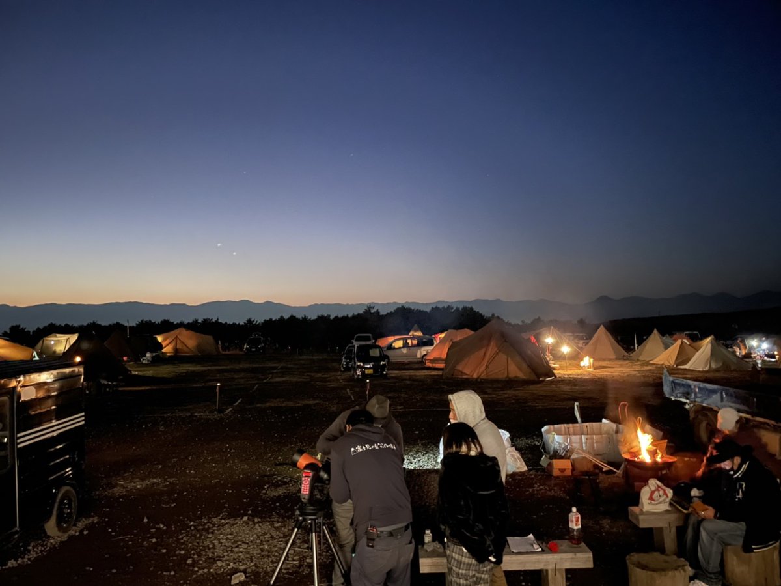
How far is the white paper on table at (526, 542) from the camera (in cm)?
455.5
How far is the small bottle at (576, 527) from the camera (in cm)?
468.8
